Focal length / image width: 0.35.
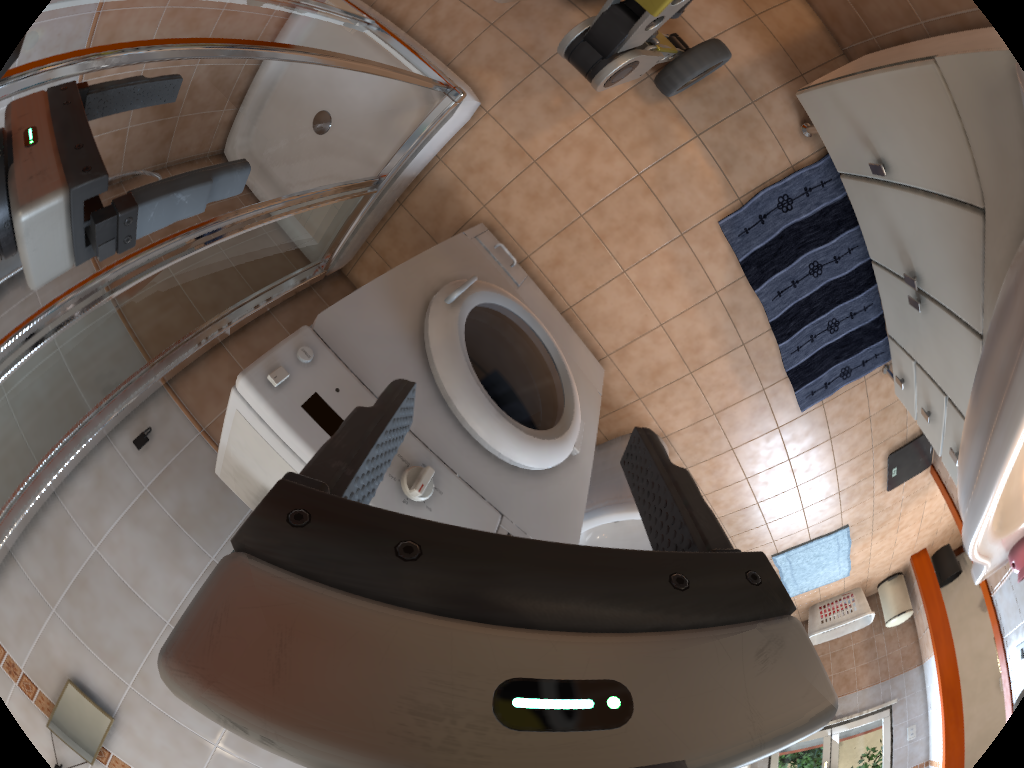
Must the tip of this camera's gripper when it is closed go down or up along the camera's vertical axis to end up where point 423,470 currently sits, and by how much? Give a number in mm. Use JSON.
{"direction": "down", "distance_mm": 93}

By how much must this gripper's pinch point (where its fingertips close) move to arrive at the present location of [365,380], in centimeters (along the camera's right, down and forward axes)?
(-20.3, -2.2, 31.0)

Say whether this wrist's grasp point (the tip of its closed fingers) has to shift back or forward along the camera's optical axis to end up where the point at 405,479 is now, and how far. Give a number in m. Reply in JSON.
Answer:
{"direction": "forward", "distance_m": 0.273}

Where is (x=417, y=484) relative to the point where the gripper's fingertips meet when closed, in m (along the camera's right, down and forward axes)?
(-0.120, 0.105, 0.268)

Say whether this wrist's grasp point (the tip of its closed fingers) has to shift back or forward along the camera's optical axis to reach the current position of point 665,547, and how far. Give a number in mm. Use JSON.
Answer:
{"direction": "back", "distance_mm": 51}

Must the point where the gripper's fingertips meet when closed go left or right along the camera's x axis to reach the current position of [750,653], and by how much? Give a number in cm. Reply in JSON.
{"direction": "right", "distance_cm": 3.6}

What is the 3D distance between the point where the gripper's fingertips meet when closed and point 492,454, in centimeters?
44.1

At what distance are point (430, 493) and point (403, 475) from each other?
0.139 feet

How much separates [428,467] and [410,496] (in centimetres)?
4.4

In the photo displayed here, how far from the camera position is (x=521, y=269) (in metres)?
1.02

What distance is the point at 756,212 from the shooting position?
0.74m

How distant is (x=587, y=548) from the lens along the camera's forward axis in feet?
0.21

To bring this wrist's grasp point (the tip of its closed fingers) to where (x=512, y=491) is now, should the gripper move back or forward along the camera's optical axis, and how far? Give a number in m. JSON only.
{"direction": "forward", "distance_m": 0.423}

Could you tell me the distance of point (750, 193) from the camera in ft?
2.37

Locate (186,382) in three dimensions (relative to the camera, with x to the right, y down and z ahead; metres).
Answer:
(-0.818, -0.004, 0.649)

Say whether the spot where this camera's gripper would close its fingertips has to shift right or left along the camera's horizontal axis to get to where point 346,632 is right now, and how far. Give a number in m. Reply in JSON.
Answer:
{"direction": "left", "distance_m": 0.027}

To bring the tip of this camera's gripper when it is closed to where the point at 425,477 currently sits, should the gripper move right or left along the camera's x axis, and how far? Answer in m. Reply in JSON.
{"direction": "left", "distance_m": 0.113}

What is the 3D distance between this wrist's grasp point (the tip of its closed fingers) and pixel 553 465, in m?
0.54

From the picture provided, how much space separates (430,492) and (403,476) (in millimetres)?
41

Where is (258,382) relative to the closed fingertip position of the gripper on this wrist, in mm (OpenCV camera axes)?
(-291, -19, 187)
